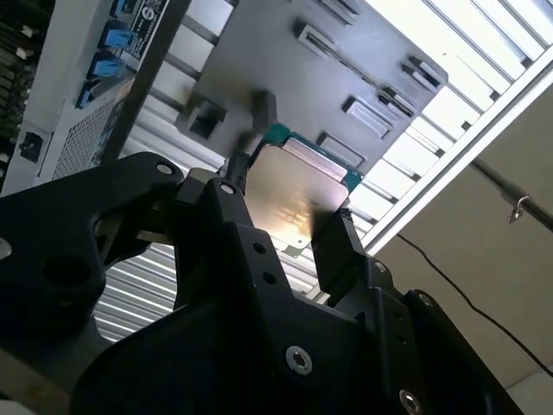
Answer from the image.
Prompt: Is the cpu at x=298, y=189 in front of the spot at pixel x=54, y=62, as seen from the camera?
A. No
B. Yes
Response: B

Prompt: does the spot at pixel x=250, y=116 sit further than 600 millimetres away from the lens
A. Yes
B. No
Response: B

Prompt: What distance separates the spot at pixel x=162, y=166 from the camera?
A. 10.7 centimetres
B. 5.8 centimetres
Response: A

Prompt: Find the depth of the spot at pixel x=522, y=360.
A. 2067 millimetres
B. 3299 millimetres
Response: A

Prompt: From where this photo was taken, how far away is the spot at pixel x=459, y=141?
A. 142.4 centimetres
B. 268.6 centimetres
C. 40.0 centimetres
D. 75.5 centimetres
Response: C

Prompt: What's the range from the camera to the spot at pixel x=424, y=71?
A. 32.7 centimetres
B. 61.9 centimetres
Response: A

